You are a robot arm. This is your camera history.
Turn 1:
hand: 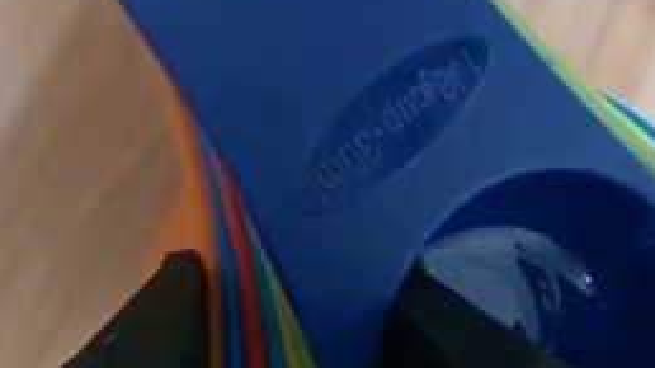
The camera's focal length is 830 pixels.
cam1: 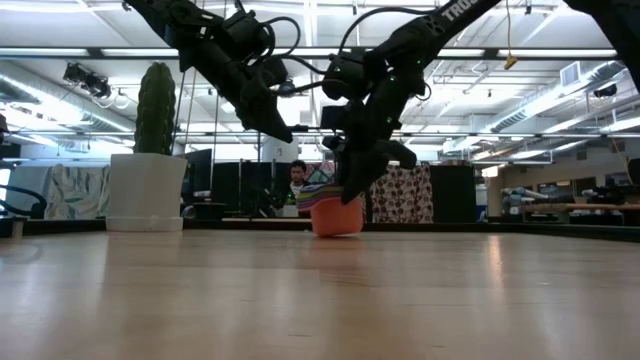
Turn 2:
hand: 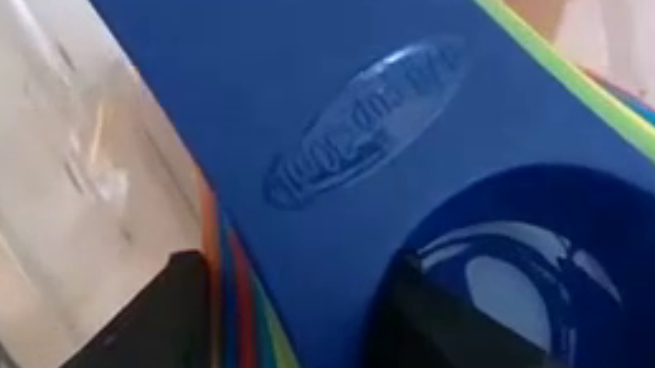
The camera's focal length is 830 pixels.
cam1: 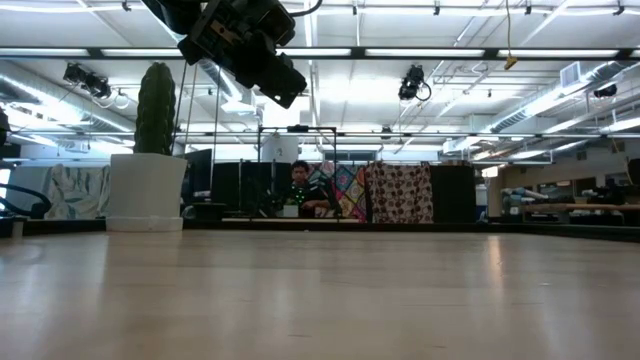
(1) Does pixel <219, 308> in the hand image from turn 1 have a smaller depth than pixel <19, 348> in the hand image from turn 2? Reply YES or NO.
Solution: YES.
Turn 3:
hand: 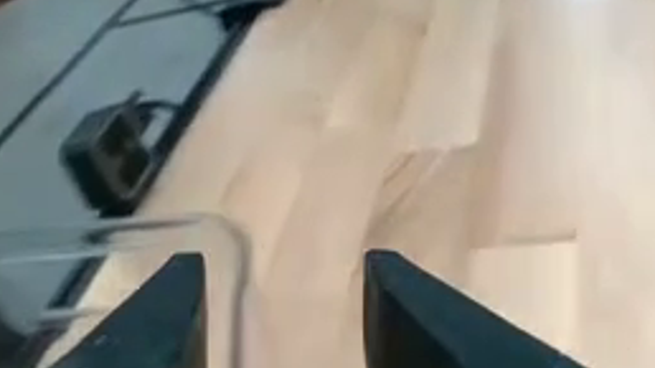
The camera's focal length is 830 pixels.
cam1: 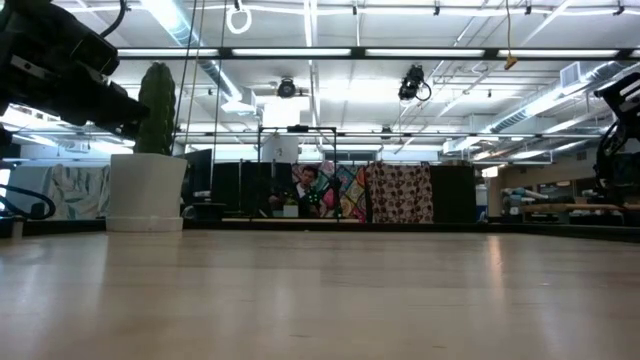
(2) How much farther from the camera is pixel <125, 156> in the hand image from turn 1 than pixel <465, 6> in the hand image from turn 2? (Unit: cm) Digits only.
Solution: 6.5
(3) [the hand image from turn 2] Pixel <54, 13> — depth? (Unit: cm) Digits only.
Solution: 14.0
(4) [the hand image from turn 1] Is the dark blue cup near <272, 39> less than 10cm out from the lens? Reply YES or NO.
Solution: YES.
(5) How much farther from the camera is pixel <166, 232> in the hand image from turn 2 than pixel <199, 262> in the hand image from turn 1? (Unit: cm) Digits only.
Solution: 7.3
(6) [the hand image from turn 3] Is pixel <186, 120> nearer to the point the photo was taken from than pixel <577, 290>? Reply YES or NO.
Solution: NO.
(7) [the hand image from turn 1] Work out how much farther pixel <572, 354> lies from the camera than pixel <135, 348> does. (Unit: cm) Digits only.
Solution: 4.0
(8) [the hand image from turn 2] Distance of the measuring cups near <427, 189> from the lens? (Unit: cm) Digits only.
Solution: 9.0
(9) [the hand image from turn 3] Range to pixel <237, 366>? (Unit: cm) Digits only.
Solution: 33.8
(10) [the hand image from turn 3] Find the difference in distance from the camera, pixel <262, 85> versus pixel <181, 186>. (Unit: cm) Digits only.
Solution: 7.3
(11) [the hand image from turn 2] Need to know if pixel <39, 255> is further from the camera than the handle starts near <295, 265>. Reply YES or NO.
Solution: YES.
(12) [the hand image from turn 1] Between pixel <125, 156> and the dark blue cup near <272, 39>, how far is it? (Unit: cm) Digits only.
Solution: 7.9
